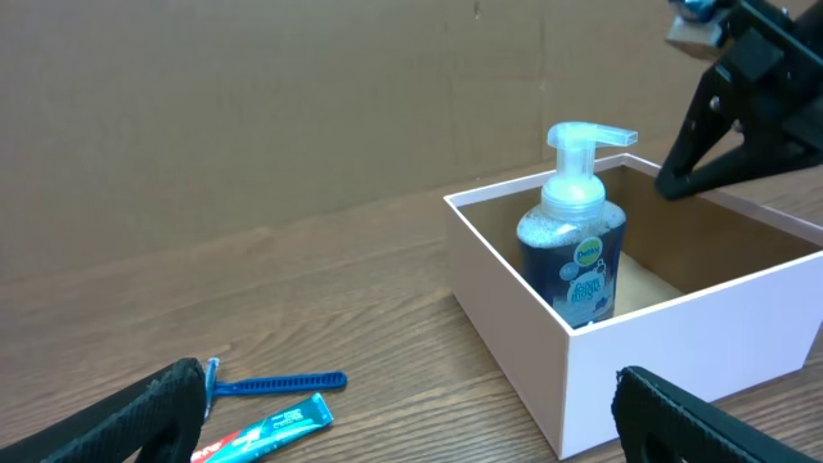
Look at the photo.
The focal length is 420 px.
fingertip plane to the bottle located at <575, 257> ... 175 mm
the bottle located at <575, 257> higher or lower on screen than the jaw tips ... Higher
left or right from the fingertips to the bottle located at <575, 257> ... Right
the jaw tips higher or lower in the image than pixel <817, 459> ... Higher
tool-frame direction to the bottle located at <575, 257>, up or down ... Down
